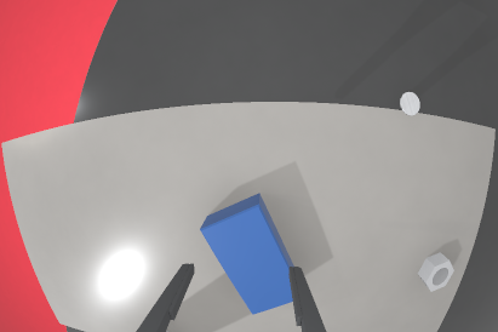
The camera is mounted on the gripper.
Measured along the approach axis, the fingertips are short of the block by seven centimetres.
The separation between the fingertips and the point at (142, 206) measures fifteen centimetres.
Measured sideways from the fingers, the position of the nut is twenty centimetres right.
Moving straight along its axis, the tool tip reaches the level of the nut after nine centimetres.
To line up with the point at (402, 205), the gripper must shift right.
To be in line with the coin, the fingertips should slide fifteen centimetres right.
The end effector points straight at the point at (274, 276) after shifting two centimetres right and five centimetres down.
